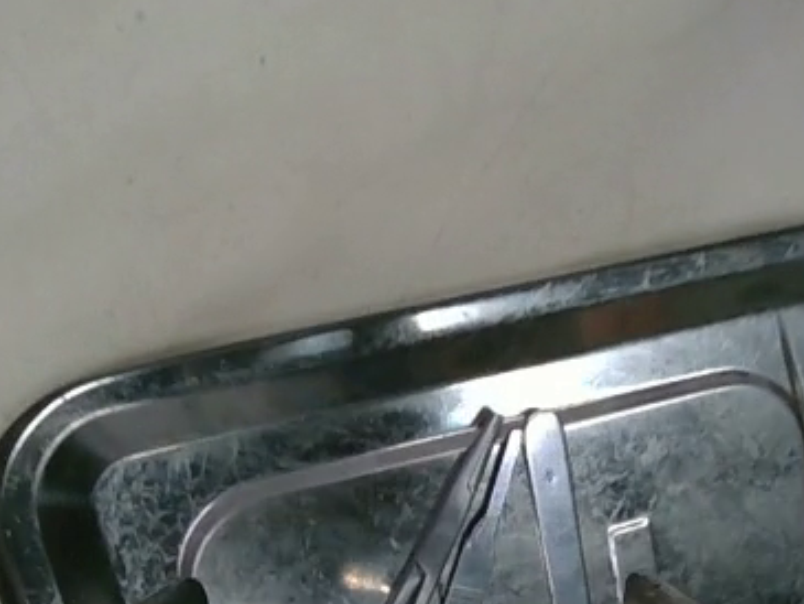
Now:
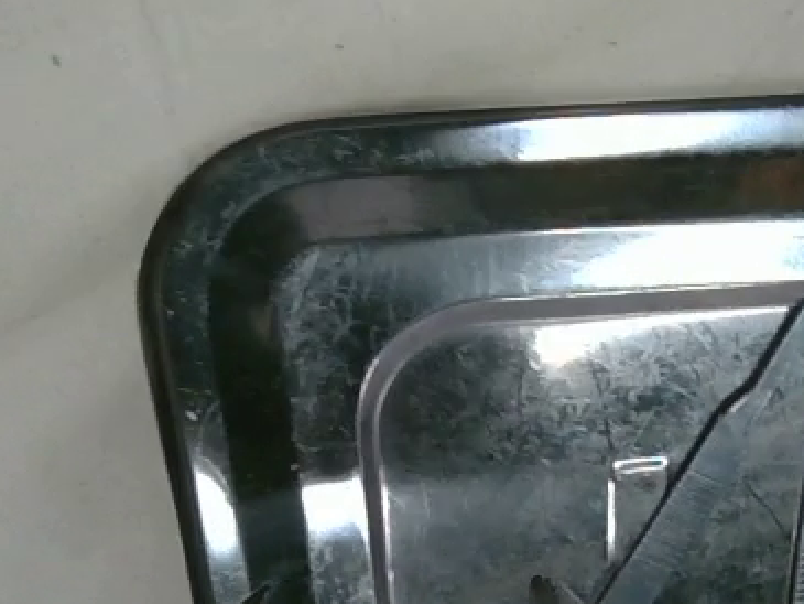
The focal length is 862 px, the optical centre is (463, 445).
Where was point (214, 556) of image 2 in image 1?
out of view
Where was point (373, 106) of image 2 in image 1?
[147, 351]
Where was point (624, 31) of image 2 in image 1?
[326, 270]
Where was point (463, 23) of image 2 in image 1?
[205, 282]
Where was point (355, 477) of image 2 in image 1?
out of view
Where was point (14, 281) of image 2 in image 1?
out of view
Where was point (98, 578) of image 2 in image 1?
out of view
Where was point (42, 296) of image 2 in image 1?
out of view
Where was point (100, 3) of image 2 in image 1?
out of view
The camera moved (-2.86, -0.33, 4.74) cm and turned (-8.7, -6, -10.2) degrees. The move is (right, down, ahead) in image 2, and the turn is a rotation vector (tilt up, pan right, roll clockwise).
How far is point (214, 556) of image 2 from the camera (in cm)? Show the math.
In image 1: out of view, so can't triangulate
Depth by eye ≈ 17.6 cm
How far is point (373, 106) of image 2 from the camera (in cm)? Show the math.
In image 1: (147, 351)
Lens distortion: small
With the camera's turn undone = (147, 351) rotated by (8.7, 6, 10.2) degrees = (270, 174)
Shift in x = 270 − 373 = -103 px
Pixels from centre = 270 − 463 = -193 px
Depth = (focal length × move right − pixels from centre × move ahead) / shift = (862 × (-2.86) − (-193) × 4.74) / (-103) = (-2465.32 − (-914.82)) / (-103) = -1550.5 / (-103) = 15.1 cm
